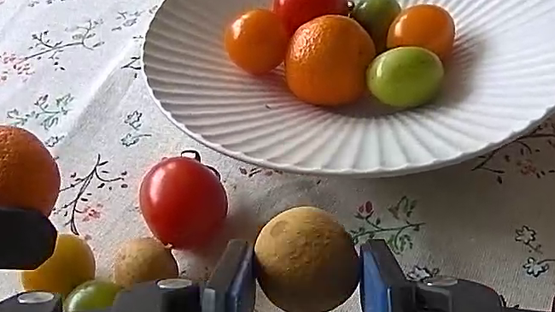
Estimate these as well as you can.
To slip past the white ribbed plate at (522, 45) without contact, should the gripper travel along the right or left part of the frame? Left.
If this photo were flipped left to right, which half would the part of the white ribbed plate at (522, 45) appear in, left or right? Left.
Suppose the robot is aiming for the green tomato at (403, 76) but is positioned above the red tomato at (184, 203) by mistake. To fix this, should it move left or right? Right.
